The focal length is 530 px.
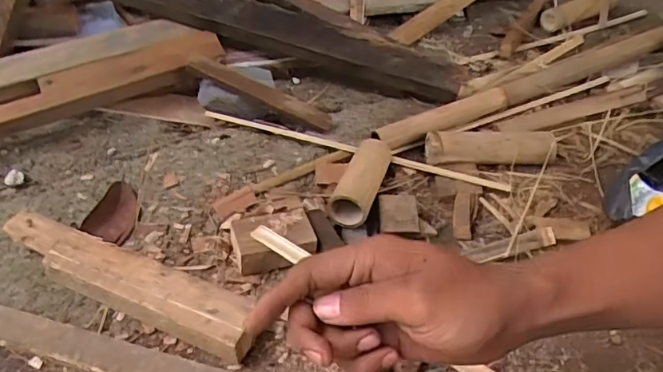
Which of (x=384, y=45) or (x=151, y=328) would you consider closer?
(x=151, y=328)

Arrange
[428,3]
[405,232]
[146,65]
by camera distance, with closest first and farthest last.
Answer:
1. [405,232]
2. [146,65]
3. [428,3]

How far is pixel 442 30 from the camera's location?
1108mm

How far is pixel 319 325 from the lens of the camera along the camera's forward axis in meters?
0.306

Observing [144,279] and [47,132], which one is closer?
[144,279]

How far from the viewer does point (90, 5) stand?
96.3cm

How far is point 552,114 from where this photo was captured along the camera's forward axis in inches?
35.66

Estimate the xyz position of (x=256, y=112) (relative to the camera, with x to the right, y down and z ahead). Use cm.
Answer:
(-12.1, -11.8, 86.2)

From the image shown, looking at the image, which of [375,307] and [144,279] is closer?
[375,307]

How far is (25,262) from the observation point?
670 millimetres

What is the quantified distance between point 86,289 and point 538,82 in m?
0.786

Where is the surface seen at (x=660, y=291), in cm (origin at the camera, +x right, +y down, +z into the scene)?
(19.1, 6.2, 31.0)

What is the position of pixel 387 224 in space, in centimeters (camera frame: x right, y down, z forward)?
(7.4, 5.1, 70.9)

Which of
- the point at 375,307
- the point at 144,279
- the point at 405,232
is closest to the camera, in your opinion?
the point at 375,307

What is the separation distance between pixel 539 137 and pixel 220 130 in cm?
50.0

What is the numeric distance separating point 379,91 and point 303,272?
66.0 cm

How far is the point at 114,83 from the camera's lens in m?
0.841

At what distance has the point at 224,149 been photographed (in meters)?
0.826

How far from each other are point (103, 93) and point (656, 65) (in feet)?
3.364

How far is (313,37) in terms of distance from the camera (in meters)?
0.855

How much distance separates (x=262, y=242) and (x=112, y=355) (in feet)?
0.658

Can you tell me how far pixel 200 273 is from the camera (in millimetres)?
668

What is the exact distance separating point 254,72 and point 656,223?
669 millimetres
